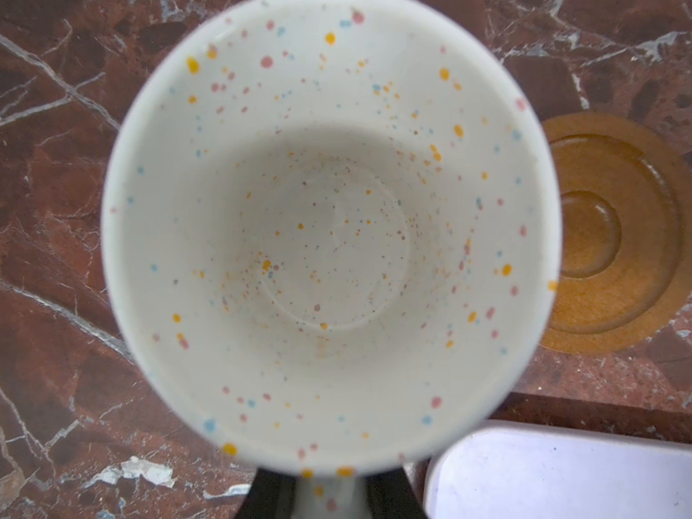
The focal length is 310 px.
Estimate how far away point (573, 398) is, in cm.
16.0
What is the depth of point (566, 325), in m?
0.151
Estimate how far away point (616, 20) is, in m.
0.155
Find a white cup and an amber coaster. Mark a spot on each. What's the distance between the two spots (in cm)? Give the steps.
White cup: at (332, 210), depth ≈ 14.2 cm
Amber coaster: at (631, 206), depth ≈ 14.9 cm
Gap in the image plane ≈ 14.6 cm
Depth gap = 14.9 - 14.2 = 0.7 cm
Straight-line distance = √(gap in the image plane² + depth gap²) = √(14.6² + 0.7²) = 14.6 cm
